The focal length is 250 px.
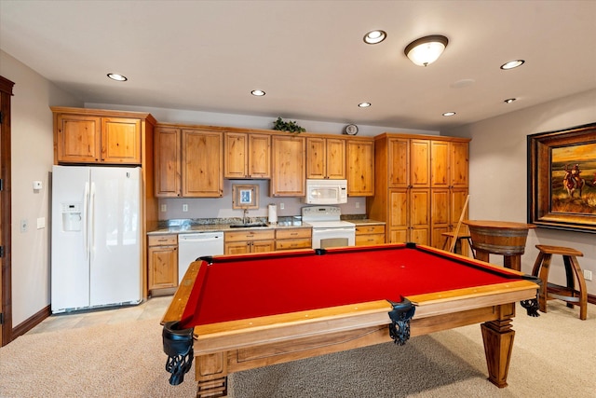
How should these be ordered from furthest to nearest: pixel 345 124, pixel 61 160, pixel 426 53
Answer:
pixel 345 124 > pixel 61 160 > pixel 426 53

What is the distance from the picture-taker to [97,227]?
9.52 feet

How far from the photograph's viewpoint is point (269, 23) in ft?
6.05

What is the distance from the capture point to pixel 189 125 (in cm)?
359

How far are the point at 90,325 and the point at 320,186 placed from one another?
3.33 meters

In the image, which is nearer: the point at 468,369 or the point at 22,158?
the point at 468,369

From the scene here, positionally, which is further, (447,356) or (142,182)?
(142,182)

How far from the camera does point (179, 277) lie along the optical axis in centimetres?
337

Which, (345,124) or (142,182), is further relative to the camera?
(345,124)

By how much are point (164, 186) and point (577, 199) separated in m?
5.41

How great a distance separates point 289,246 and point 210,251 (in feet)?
3.66

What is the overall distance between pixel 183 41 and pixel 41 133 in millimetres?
2045

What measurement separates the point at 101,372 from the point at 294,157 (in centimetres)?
326

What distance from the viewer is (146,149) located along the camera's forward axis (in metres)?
3.19

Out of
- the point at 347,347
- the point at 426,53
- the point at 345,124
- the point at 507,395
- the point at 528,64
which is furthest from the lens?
the point at 345,124

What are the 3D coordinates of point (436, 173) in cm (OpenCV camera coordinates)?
(243, -44, 441)

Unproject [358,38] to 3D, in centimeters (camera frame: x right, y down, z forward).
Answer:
(48, -128, 201)

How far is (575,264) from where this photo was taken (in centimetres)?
270

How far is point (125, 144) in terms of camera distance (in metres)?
3.09

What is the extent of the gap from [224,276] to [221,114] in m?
3.03

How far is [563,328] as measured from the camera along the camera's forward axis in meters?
2.50

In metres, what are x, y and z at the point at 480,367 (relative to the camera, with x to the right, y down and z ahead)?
(1.41, 1.30, 1.93)

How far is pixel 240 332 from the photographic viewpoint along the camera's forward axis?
1.03 meters
